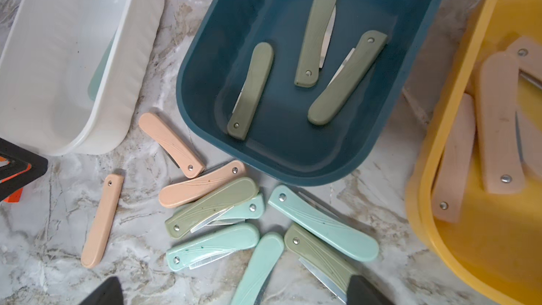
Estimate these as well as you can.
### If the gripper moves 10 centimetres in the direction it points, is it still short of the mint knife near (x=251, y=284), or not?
no

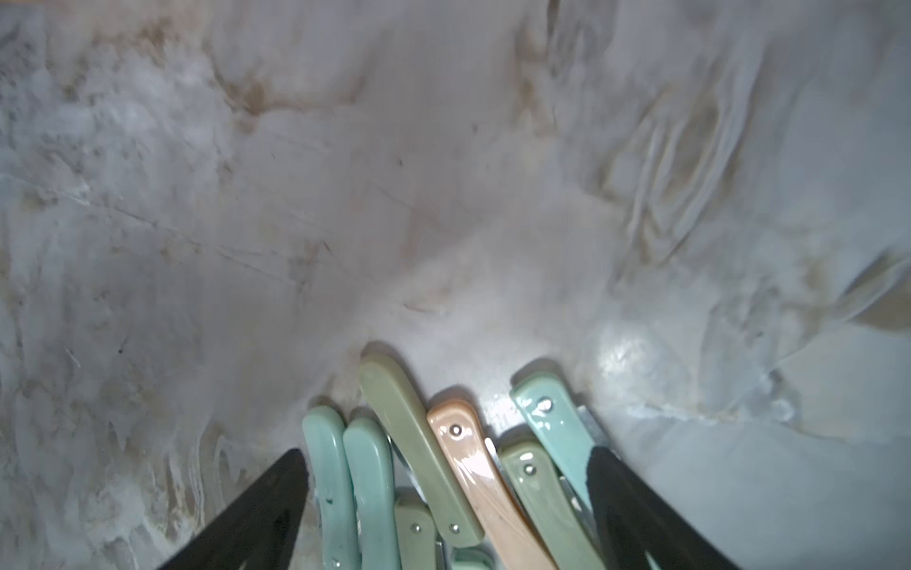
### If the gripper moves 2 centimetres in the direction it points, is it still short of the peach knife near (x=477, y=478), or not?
yes

